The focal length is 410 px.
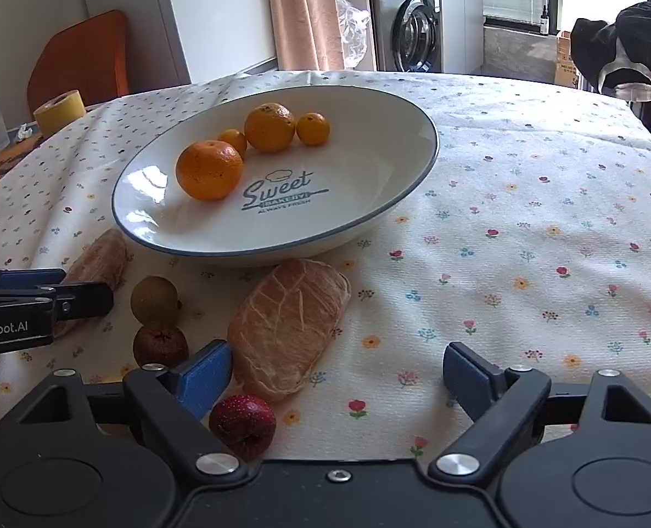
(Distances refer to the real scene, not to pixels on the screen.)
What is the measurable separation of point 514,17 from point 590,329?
9.169ft

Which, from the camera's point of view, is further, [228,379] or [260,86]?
[260,86]

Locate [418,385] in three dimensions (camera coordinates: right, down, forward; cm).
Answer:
(3.7, 4.9, 15.5)

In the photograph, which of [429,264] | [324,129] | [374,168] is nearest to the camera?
[429,264]

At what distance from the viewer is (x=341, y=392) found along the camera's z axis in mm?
158

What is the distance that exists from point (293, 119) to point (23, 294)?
0.22 m

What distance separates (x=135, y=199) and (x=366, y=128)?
166 mm

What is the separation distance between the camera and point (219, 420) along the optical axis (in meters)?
0.12

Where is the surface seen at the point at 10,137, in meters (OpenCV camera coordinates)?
(-0.589, -0.226, 0.568)

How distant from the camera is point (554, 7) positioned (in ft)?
6.20

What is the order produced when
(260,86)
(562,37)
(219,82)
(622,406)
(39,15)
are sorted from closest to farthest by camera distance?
(622,406) < (260,86) < (219,82) < (39,15) < (562,37)

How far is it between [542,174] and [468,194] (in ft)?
0.20

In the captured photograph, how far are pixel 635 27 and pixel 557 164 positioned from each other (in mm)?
905

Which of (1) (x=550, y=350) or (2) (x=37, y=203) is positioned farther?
(2) (x=37, y=203)

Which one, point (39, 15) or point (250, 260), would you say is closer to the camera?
point (250, 260)

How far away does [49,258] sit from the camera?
0.25 m

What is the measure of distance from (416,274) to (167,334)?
0.12m

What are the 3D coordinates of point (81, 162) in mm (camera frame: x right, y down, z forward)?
(-244, -99, 347)

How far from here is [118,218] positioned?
20.1 cm

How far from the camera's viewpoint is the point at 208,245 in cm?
22.8

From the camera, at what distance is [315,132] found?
290mm

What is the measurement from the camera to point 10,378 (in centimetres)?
17.6

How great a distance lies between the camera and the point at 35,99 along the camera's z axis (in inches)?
39.66
